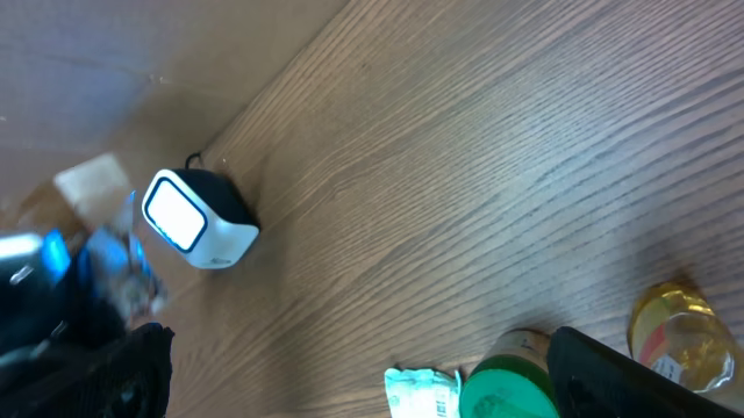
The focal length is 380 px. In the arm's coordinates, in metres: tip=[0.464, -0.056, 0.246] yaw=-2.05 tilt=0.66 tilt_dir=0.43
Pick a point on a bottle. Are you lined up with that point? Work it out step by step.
Bottle: pixel (680, 338)
Going straight down, the gripper lands at: (531, 240)
Gap right in the picture ≈ 0.087 m
Gap up in the picture ≈ -0.040 m
Picture right, in the arm's axes = (cos(yaw), sin(yaw)) = (cos(-2.05), sin(-2.05)) = (-0.461, -0.887)
Picture up, in the arm's axes = (-sin(yaw), cos(yaw)) = (0.887, -0.461)
Move = gap right * picture right + gap up * picture up = 0.087 * (-0.461, -0.887) + (-0.040) * (0.887, -0.461) = (-0.076, -0.059) m
Goal = tip + move = (0.464, -0.056) + (-0.076, -0.059) = (0.388, -0.115) m
Length of the move = sqrt((-0.076)^2 + (-0.059)^2) = 0.096 m
Lined up (within 0.02 m)? 0.096 >= 0.02, so no
